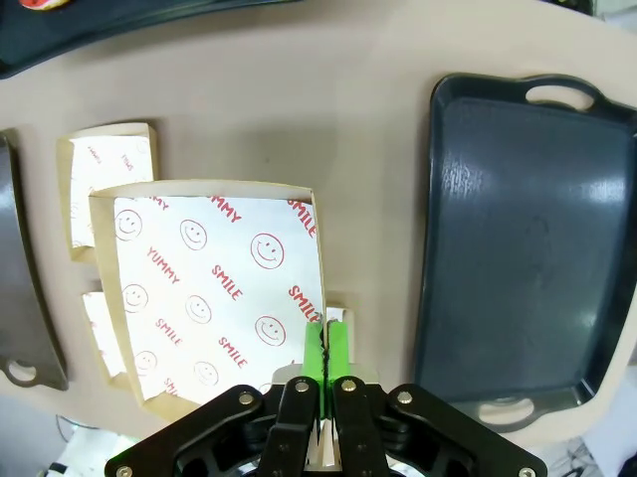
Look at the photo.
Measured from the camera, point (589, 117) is 0.289 m away.
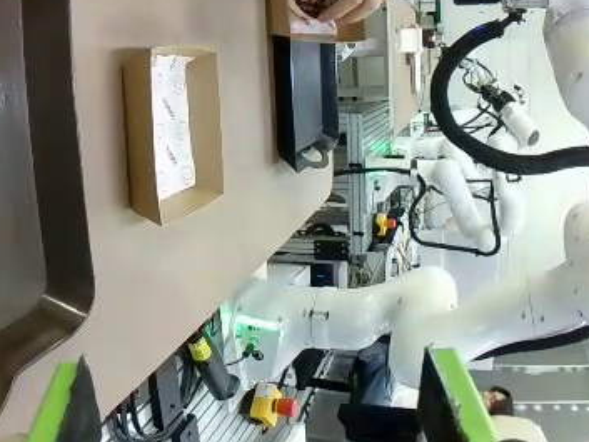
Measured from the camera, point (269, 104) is 0.797 m away.
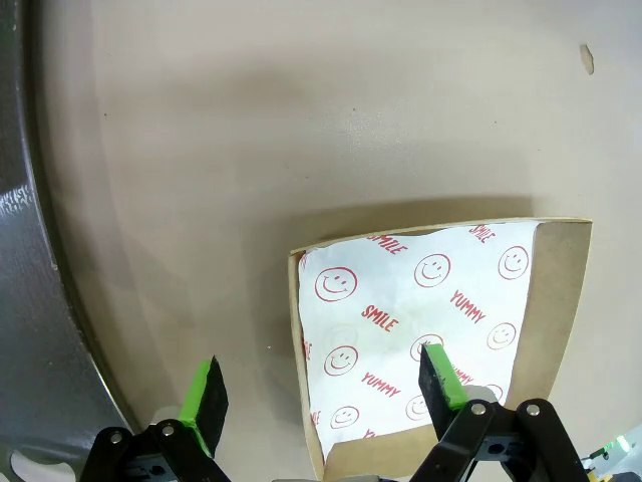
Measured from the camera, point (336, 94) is 0.134 m away.
